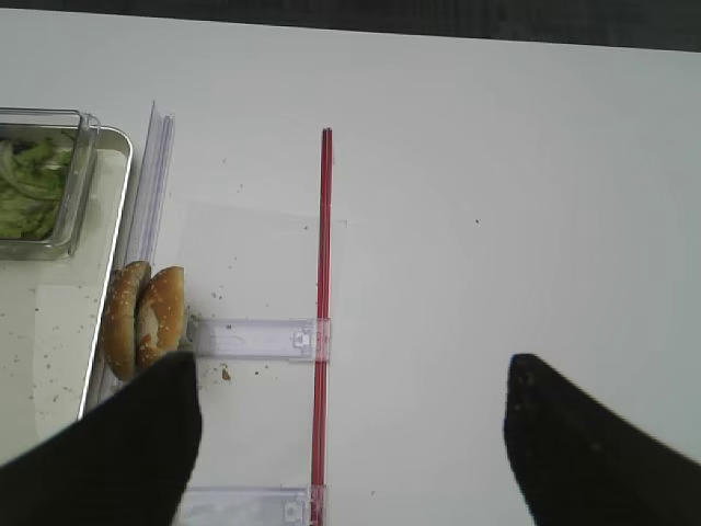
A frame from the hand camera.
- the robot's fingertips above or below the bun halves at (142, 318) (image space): below
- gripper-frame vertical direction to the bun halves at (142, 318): down
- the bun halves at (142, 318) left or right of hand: left
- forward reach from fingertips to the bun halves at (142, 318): 9.8 inches
